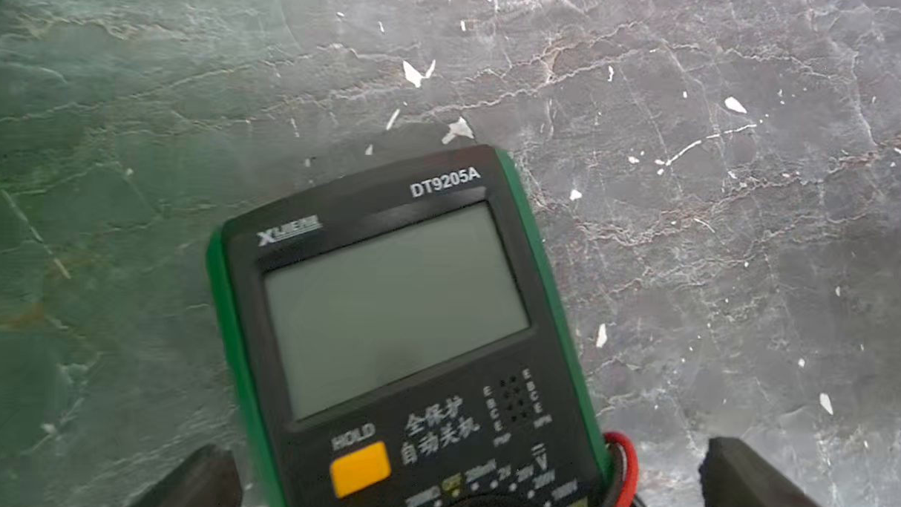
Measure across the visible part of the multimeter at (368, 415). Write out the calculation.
True size ≈ 7.7 cm
Edge pixels: (250, 448), (576, 358)
Size in pixels = √((576 - 250)² + (448 - 358)²) = 338 px
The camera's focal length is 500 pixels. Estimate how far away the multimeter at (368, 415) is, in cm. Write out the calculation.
Depth = focal length × true size / size in pixels = 500 × 7.7 / 338 = 11.4 cm
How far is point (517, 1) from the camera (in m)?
0.182
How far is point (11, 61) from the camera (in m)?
0.147
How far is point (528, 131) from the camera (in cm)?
17.1
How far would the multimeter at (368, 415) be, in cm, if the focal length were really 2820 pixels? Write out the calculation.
Depth = focal length × true size / size in pixels = 2820 × 7.7 / 338 = 64.2 cm
